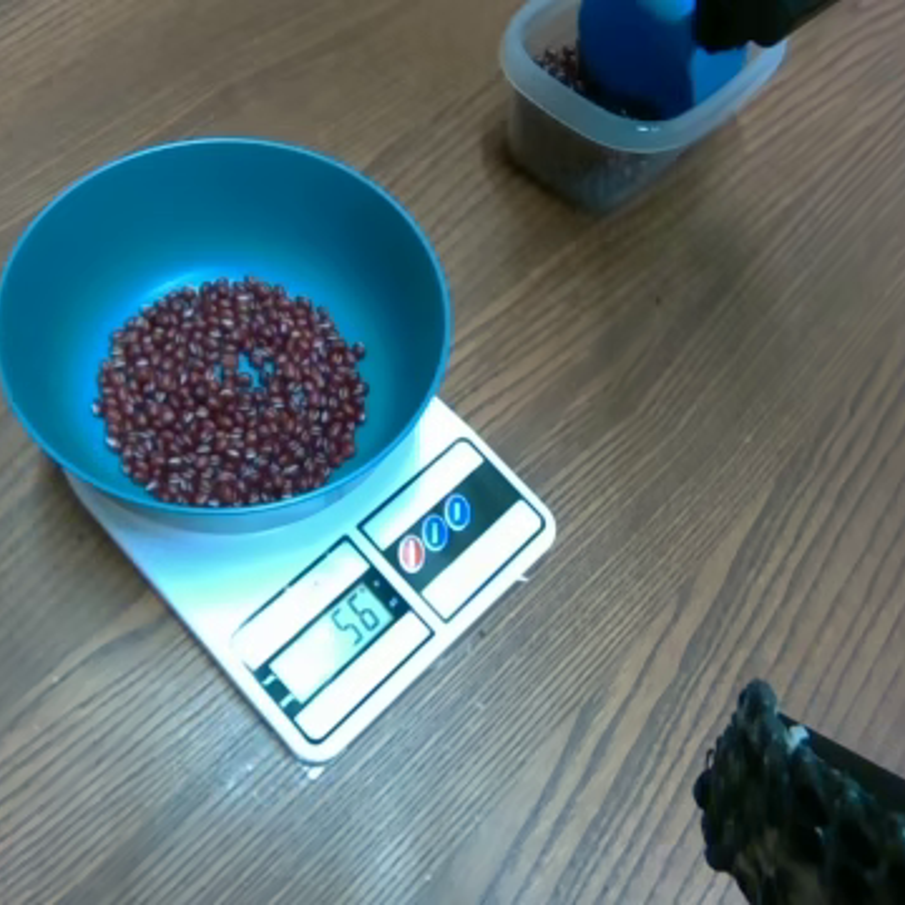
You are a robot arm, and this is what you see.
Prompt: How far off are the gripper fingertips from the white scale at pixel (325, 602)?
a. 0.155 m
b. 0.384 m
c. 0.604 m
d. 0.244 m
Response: d

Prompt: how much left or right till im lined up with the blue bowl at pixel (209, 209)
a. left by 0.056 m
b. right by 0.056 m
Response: a

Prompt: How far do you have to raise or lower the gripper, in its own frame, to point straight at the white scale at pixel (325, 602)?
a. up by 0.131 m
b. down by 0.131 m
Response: b

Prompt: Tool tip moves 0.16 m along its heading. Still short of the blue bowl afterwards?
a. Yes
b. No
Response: a

